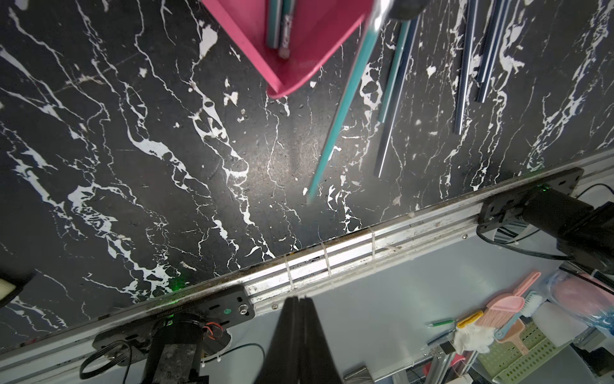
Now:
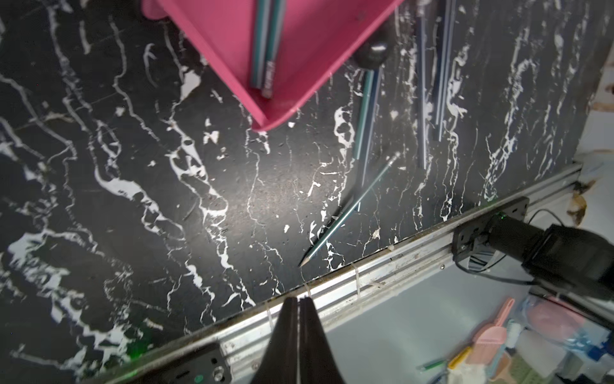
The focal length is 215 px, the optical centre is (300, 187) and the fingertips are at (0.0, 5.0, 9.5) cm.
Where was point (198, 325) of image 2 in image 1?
[225, 270]
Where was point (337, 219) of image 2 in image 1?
[357, 184]
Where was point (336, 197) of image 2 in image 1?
[357, 162]
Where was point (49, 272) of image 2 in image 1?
[102, 218]
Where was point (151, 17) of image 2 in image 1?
out of view
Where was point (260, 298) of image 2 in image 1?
[279, 252]
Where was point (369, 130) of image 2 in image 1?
[399, 89]
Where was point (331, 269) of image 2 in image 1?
[347, 231]
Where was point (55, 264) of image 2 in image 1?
[105, 212]
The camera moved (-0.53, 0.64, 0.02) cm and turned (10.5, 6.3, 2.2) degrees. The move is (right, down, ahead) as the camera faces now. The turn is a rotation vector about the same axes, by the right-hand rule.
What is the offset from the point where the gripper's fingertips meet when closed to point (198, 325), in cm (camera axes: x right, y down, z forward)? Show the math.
Match in image 1: (225, 270)
Lens distortion: small
Corrected for the turn = (225, 270) rotated by (-10.5, -6.3, -2.2) degrees = (193, 329)
Parallax in x = 193 - 198 = -5 px, too small to triangulate
Depth ≈ 25.2 cm
Right of the camera ≈ -12.0 cm
Down from the camera ≈ 15.2 cm
From the fingertips = (right, down, depth) - fingertips = (-12.0, 15.2, 25.2) - (0.0, 5.0, 9.5) = (-12.0, 10.2, 15.7) cm
If I closed now, would that point be between the fingertips? no
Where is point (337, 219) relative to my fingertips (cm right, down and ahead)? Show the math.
Match in image 1: (357, 184)
Lens distortion: small
Corrected for the turn = (357, 184) rotated by (-10.5, -6.3, -2.2) degrees = (333, 222)
Parallax in x = 333 - 337 = -4 px, too small to triangulate
Depth ≈ 27.7 cm
Right of the camera ≈ 4.8 cm
Down from the camera ≈ 3.8 cm
From the fingertips = (right, down, depth) - fingertips = (4.8, 3.8, 27.7) - (0.0, 5.0, 9.5) = (4.8, -1.2, 18.2) cm
If I closed now, would that point be between the fingertips? no
